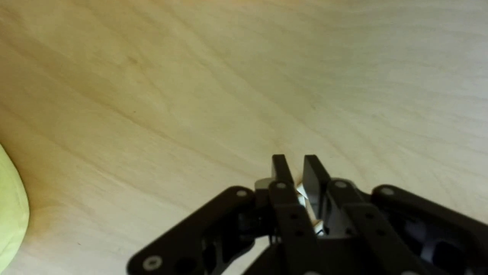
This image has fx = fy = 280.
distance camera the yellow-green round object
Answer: roughly 0.228 m
